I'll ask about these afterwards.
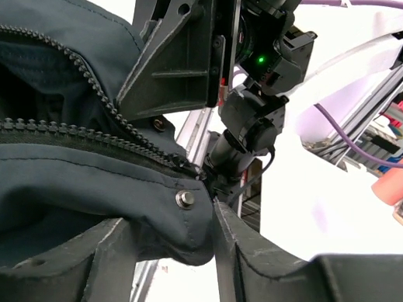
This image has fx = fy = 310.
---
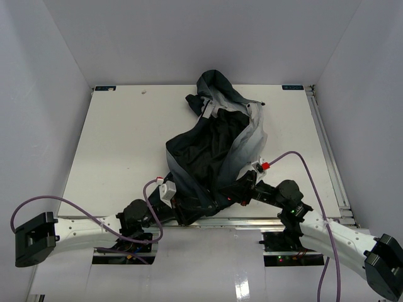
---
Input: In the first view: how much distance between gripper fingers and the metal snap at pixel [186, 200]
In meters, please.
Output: 0.007 metres
